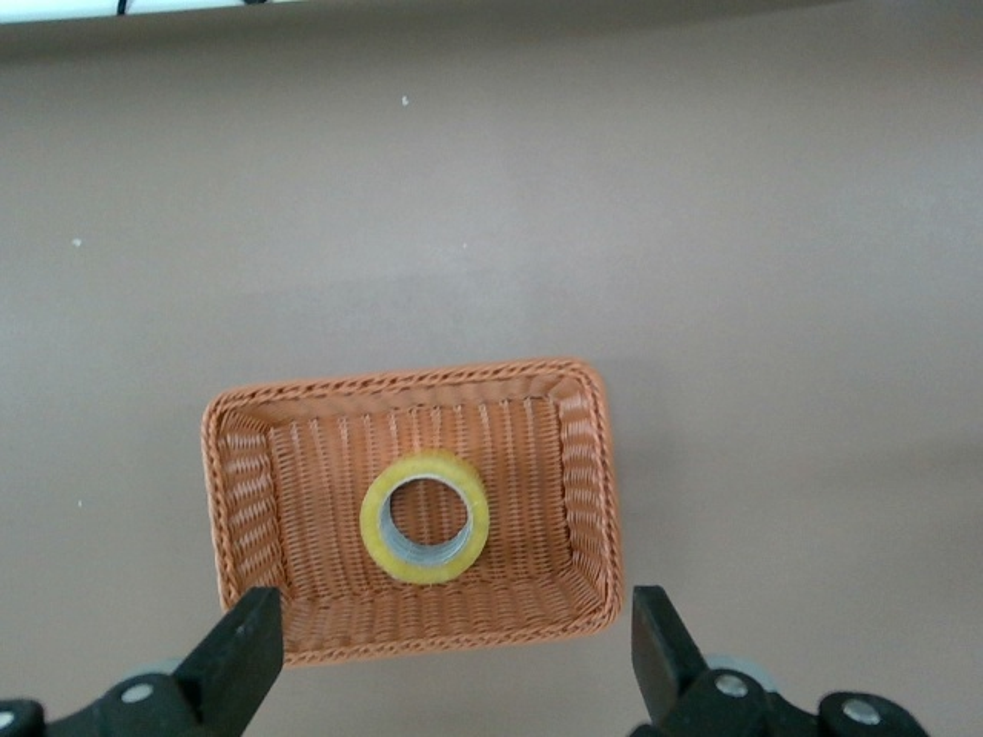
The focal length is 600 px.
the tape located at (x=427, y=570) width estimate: 11.1 cm
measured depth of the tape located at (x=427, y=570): 52.3 cm
